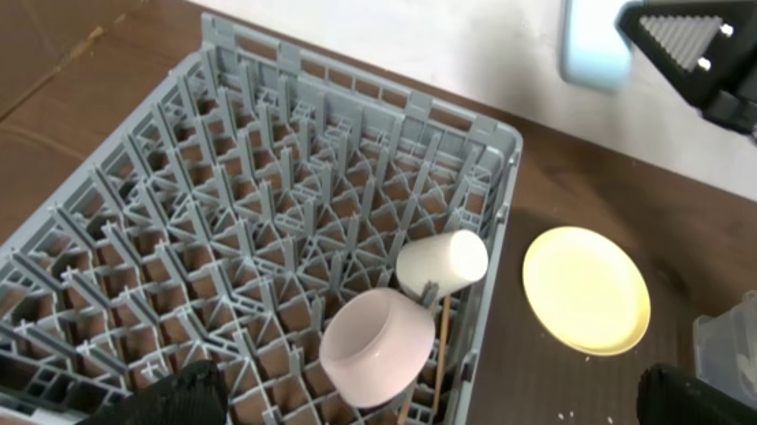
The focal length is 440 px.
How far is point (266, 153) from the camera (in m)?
0.61
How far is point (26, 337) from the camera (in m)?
0.42
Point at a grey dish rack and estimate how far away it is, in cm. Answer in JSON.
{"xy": [238, 214], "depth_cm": 55.1}
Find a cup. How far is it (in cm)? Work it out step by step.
Position in the image: (377, 341)
Edges: (335, 386), (417, 304)
Apparent size = √((417 − 335)² + (386 − 304)²) = 116 px
Actual size ≈ 10.8 cm
Distance = focal length × actual size ÷ apparent size = 440 × 10.8 ÷ 116 = 41.0 cm
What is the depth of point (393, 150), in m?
0.65
